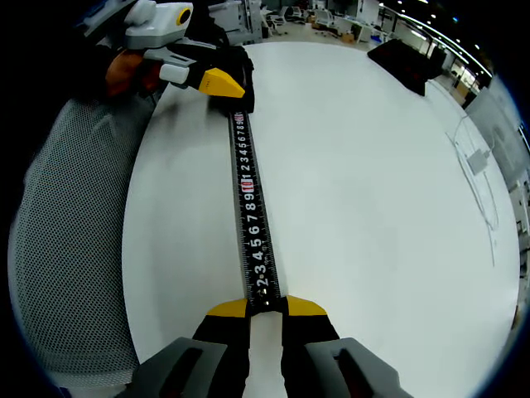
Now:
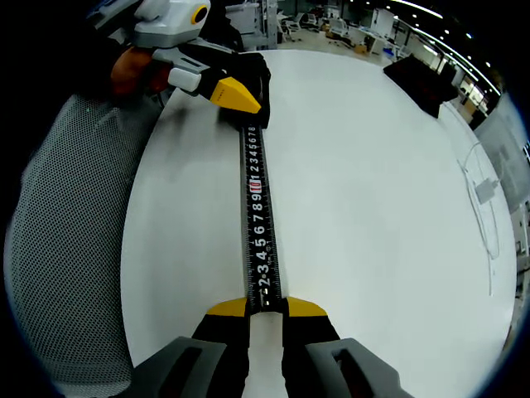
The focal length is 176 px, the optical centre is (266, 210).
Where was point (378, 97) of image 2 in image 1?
[362, 80]
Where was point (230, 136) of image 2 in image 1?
[219, 123]
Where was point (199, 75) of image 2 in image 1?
[187, 68]
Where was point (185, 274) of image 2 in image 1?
[181, 252]
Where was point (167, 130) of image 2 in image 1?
[161, 124]
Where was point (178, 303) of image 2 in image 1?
[175, 282]
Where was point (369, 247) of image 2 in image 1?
[360, 216]
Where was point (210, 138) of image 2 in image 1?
[202, 127]
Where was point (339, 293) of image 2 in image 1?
[334, 262]
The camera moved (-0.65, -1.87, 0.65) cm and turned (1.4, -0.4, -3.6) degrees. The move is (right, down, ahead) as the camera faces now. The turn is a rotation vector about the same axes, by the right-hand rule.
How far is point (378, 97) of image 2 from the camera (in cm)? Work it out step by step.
In image 1: (362, 80)
Lens distortion: too large to triangulate
Depth by eye ≈ 21.6 cm
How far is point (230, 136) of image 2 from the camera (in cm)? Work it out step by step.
In image 1: (219, 123)
Lens distortion: too large to triangulate
Depth by eye ≈ 18.3 cm
